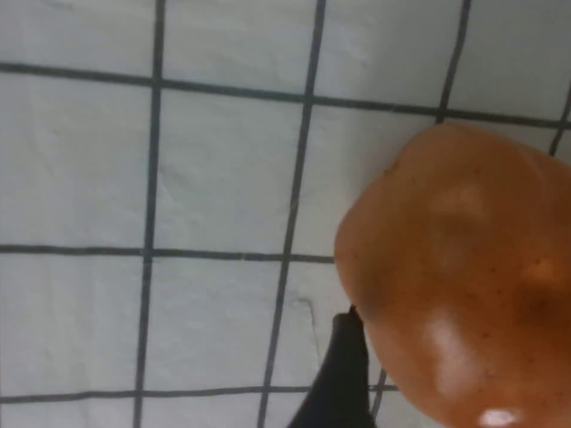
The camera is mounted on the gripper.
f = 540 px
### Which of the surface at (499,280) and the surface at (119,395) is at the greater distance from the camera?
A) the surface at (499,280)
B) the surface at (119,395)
B) the surface at (119,395)

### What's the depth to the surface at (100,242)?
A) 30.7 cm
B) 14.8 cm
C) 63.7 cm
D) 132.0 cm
B) 14.8 cm

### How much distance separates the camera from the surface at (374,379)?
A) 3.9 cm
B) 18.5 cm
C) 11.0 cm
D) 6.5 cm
B) 18.5 cm

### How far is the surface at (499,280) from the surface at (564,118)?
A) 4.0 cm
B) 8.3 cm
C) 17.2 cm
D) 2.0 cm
B) 8.3 cm

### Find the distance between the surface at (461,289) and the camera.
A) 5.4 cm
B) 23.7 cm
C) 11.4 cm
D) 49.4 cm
C) 11.4 cm

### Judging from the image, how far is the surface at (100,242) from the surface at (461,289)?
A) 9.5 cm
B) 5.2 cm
A) 9.5 cm

